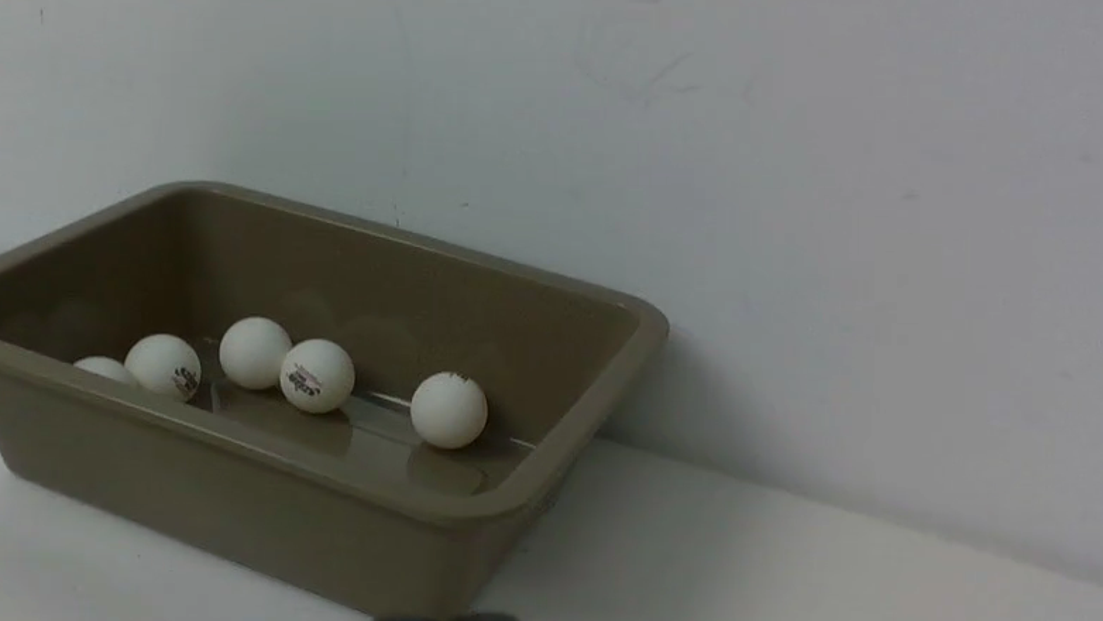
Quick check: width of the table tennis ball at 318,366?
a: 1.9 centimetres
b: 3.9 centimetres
b
